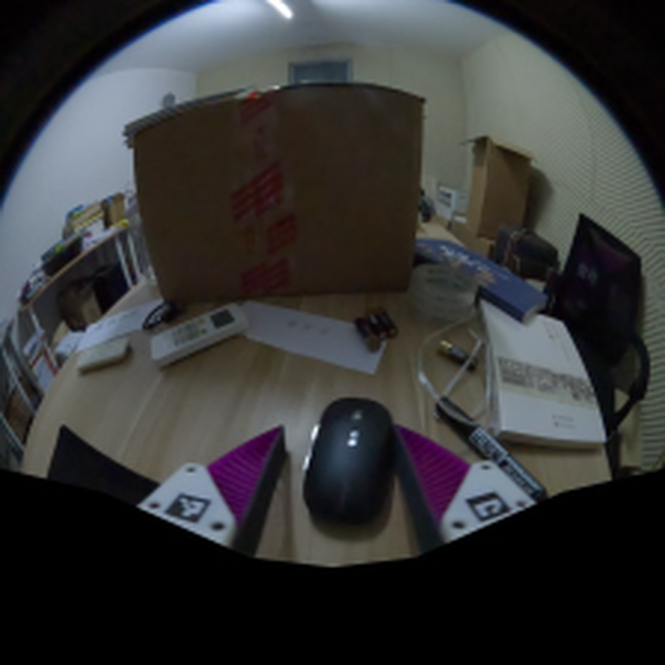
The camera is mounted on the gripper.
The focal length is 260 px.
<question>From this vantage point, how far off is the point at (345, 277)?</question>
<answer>Around 37.2 cm</answer>
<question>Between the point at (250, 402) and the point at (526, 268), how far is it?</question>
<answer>Around 166.2 cm</answer>
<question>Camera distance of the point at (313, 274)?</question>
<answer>Around 36.4 cm</answer>
